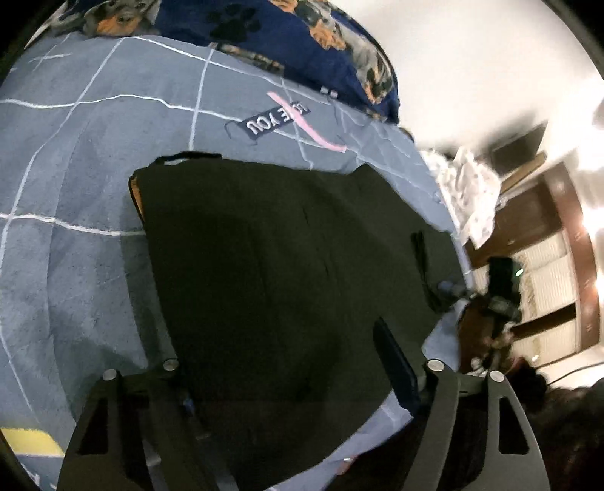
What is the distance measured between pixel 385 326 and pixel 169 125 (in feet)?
0.67

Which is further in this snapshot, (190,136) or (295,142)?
(295,142)

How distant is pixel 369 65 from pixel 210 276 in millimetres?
469

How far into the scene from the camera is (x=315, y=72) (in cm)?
29.4

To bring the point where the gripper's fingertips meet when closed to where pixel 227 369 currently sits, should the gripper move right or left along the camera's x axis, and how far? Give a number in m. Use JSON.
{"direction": "left", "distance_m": 0.038}

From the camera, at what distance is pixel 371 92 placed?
0.39m

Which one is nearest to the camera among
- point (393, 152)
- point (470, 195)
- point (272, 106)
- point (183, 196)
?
point (183, 196)

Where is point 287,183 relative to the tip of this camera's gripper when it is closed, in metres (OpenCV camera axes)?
(-0.013, -0.093, 0.053)

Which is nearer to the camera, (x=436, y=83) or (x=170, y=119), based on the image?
(x=170, y=119)

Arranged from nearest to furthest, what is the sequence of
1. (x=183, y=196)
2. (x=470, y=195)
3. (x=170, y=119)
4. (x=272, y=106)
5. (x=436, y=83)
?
(x=183, y=196)
(x=170, y=119)
(x=272, y=106)
(x=436, y=83)
(x=470, y=195)

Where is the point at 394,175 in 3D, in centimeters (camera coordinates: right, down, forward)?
(18.3, -15.8, 41.7)

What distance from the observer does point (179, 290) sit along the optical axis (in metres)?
0.10

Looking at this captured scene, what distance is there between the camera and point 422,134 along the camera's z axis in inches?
34.30

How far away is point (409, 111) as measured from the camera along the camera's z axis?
70.6 centimetres

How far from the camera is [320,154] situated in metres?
0.26

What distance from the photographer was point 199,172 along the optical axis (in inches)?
5.22

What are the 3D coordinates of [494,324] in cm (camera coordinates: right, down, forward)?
(33.3, 12.2, 28.4)

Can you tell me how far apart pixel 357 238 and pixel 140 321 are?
19.0 centimetres

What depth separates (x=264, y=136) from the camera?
0.21 m

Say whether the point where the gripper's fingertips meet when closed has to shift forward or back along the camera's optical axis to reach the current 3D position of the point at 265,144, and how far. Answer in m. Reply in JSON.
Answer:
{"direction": "forward", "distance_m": 0.078}

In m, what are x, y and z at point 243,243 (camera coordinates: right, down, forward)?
(-0.036, -0.006, 0.134)

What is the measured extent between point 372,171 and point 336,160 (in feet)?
0.17

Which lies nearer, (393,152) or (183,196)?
(183,196)

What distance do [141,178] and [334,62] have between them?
369 millimetres

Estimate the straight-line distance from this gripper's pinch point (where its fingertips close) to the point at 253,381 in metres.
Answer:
0.05

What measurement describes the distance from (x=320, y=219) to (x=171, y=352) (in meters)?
0.15

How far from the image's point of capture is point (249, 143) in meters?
0.20
